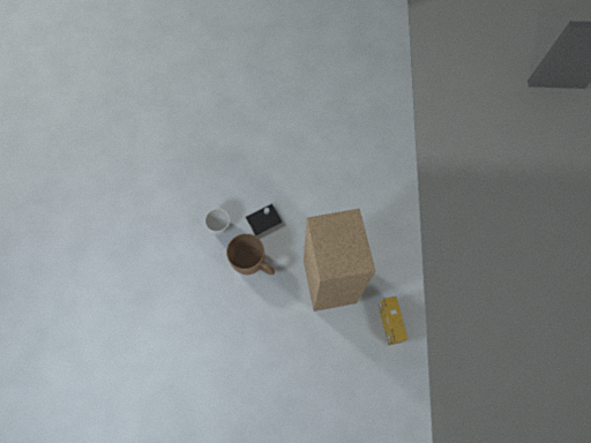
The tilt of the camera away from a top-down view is 21°.
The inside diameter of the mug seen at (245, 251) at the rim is 3 inches.
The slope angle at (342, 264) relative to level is 0°.
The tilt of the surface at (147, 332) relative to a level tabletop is 0°.
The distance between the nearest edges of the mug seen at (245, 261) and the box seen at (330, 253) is 2 inches.
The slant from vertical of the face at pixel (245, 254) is 89°.
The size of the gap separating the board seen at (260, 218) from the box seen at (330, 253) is 4 inches.
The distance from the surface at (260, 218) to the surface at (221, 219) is 3 inches.
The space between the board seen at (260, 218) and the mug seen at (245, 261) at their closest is 1 inch.
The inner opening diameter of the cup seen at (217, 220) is 2 inches.
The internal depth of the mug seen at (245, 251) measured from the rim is 2 inches.
